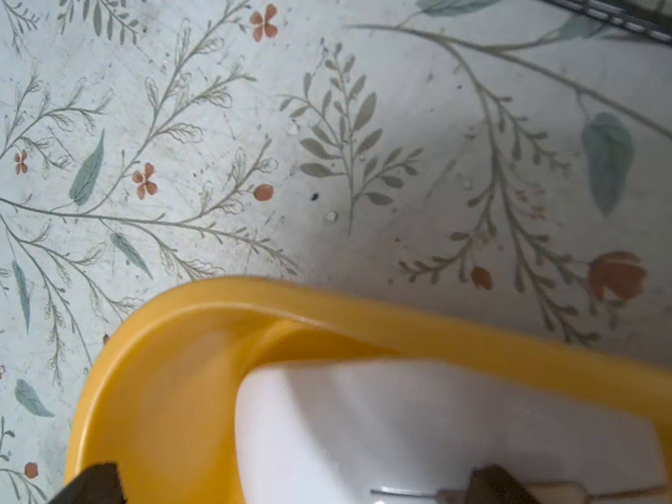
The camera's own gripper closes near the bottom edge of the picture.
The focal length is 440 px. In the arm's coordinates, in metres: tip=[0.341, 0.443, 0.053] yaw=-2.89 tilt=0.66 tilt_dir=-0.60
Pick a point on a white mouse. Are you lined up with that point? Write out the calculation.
White mouse: at (310, 443)
Where the gripper would land if lowered vertically: (335, 455)
Gap right in the image: about -0.007 m
Gap up in the image: about 0.001 m
Image right, in the arm's axes = (cos(yaw), sin(yaw)) = (cos(-2.89), sin(-2.89)) = (-0.969, -0.249)
Image up, in the arm's axes = (-sin(yaw), cos(yaw)) = (0.249, -0.969)
Move = gap right * image right + gap up * image up = -0.007 * (-0.969, -0.249) + 0.001 * (0.249, -0.969) = (0.007, 0.001) m
Goal = tip + move = (0.341, 0.443) + (0.007, 0.001) = (0.348, 0.444) m
Distance to move = sqrt(0.007^2 + 0.001^2) = 0.007 m
Lined up (within 0.02 m)? 0.007 < 0.02, so yes
